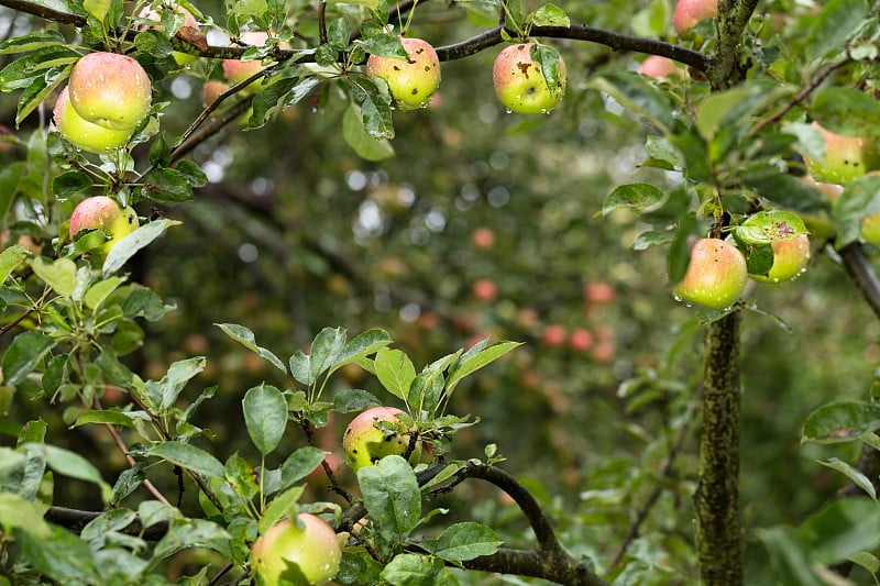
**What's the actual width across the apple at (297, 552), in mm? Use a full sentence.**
The apple at (297, 552) has a width of 72 mm.

